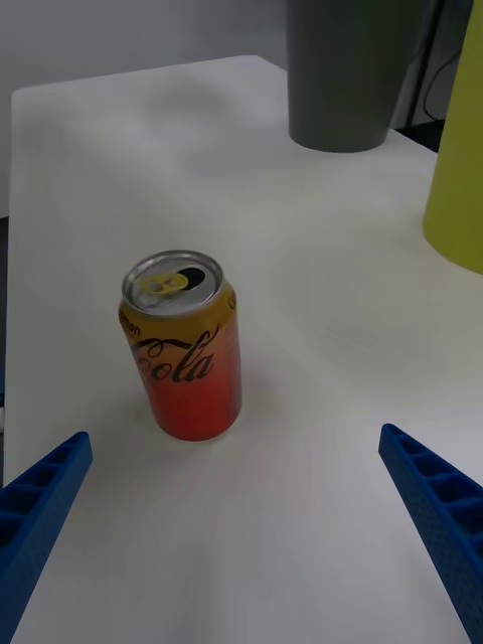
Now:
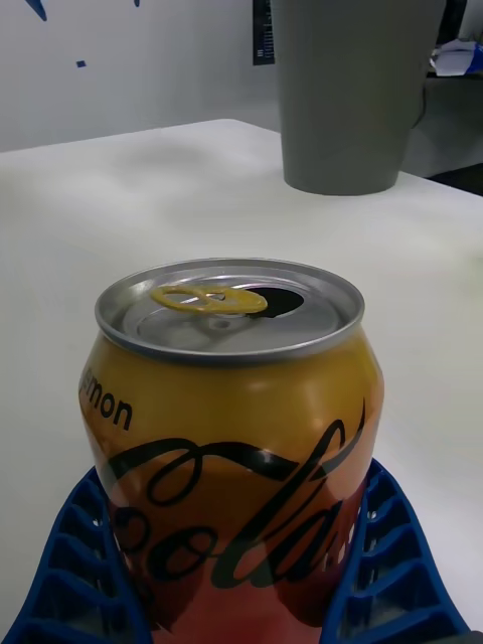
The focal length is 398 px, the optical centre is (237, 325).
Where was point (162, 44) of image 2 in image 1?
out of view
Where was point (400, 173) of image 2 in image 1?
[390, 131]
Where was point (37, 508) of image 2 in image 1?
[99, 352]
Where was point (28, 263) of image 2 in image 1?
[76, 198]
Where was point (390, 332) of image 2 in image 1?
[331, 268]
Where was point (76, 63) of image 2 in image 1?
out of view
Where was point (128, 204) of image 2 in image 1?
[153, 149]
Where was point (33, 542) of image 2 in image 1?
[98, 367]
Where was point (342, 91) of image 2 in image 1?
[335, 63]
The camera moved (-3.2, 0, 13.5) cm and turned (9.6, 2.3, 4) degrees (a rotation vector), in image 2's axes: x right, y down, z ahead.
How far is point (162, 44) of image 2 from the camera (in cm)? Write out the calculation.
Match in image 1: out of view, so can't triangulate
Depth by eye ~ 151.7 cm
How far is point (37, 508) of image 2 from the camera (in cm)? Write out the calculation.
Match in image 1: (99, 352)
Lens distortion: small
Corrected for the turn = (99, 352) rotated by (-9.6, -2.3, -4) degrees = (81, 432)
Shift in y = 432 - 508 = -76 px
Pixels from centre = 432 - 325 = 107 px
Depth = (focal length * move down - pixels from centre * move ahead) / shift = (398 * 0 - 107 * 13.5) / (-76) = (0 - 1444.5) / (-76) = -1444.5 / (-76) = 19.0 cm
